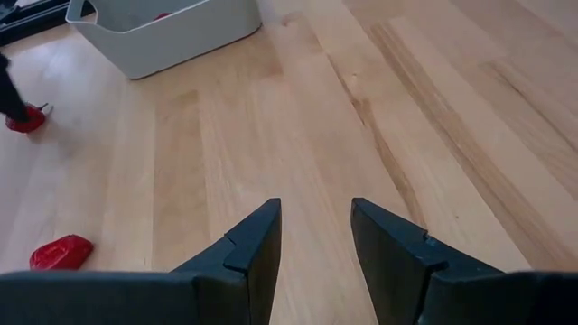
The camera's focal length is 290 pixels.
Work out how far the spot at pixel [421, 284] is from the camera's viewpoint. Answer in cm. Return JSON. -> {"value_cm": 6.3}
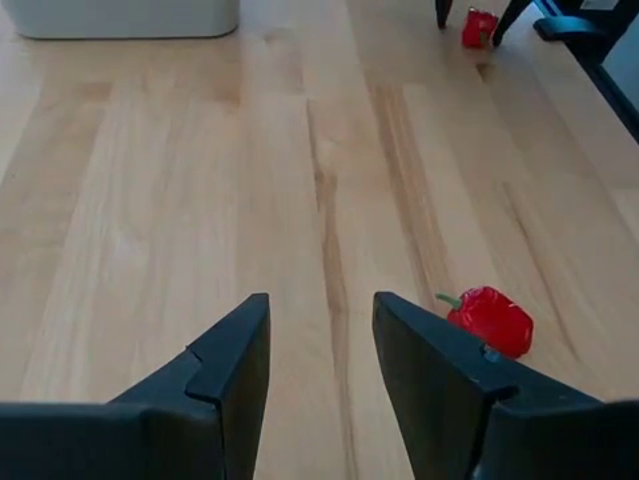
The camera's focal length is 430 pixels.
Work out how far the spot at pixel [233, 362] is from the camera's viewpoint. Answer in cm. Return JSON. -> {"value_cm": 6.8}
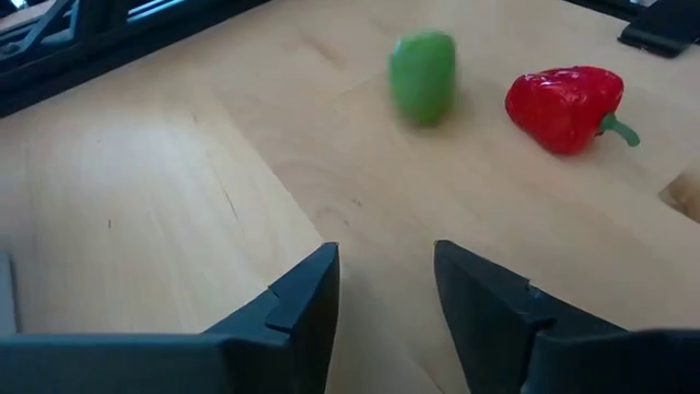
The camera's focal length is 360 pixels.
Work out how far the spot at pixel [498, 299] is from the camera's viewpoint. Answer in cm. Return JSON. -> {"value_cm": 6.9}
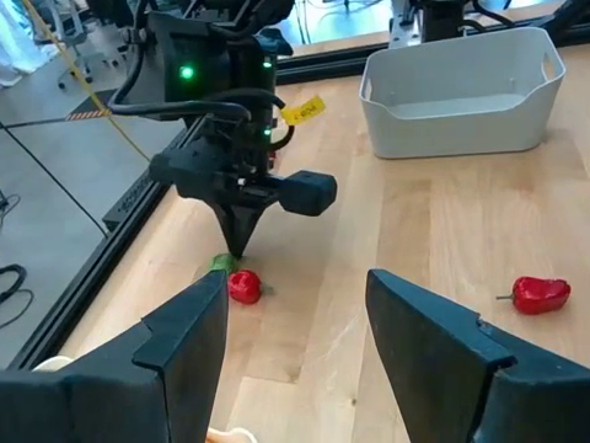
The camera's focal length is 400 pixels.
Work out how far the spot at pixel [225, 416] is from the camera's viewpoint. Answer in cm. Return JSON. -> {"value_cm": 30.1}
